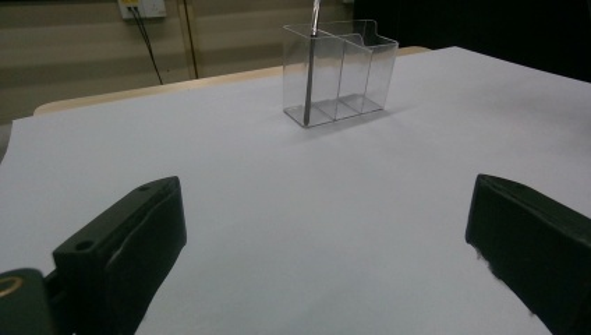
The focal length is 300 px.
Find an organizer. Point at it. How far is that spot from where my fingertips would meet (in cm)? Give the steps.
Where the fingertips would meet: pixel (321, 187), depth ≈ 11.4 cm
Organizer: pixel (353, 59), depth ≈ 32.9 cm
Forward = object depth − fingertip depth = 32.9 − 11.4 = 21.5 cm
Right of the fingertips ≈ 5.3 cm
Down from the fingertips ≈ -12.6 cm
Distance = √(forward² + right² + down²) = √(21.5² + 5.3² + (-12.6)²) = 25.5 cm
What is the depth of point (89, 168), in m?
0.280
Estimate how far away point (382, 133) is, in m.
0.351
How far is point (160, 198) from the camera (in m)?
0.078
